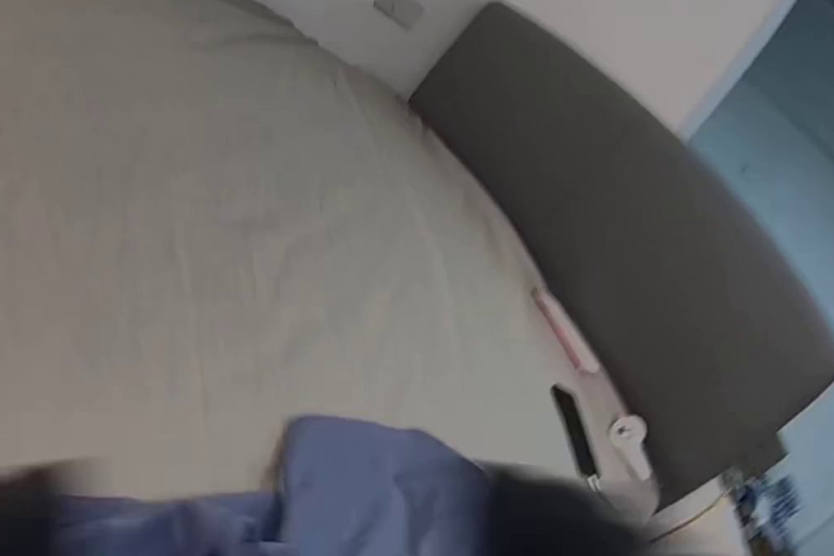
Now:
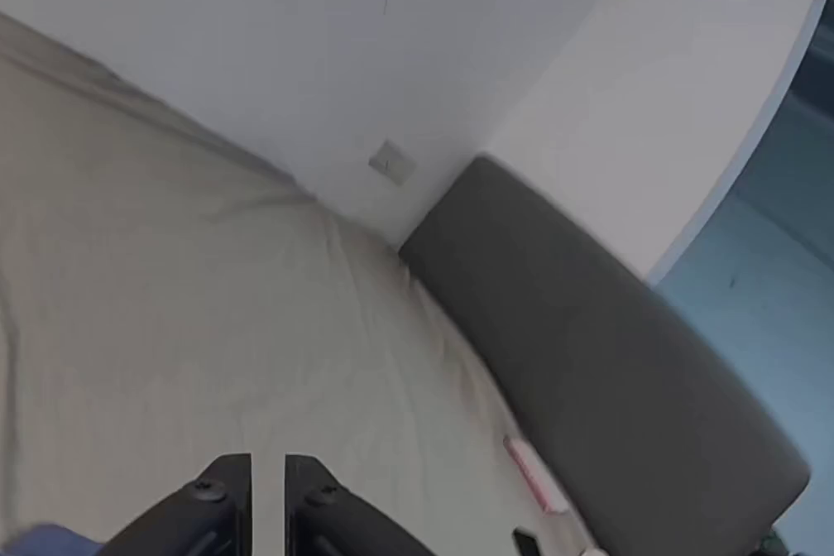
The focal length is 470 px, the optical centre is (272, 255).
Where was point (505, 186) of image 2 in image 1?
[522, 32]
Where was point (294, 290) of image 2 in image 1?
[301, 119]
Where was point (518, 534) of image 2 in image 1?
[557, 391]
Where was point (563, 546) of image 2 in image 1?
[597, 409]
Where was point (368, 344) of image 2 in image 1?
[385, 179]
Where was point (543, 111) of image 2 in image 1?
out of view
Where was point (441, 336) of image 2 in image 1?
[459, 183]
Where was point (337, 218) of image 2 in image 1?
[341, 63]
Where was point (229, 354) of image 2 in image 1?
[229, 172]
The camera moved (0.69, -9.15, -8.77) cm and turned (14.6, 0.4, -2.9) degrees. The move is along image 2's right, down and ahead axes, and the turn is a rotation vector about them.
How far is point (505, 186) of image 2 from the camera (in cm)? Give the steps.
In image 1: (522, 32)
Lens distortion: too large to triangulate
Depth ≈ 145.0 cm
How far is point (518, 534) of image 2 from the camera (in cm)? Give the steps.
In image 1: (557, 391)
Lens distortion: too large to triangulate
Depth ≈ 66.2 cm
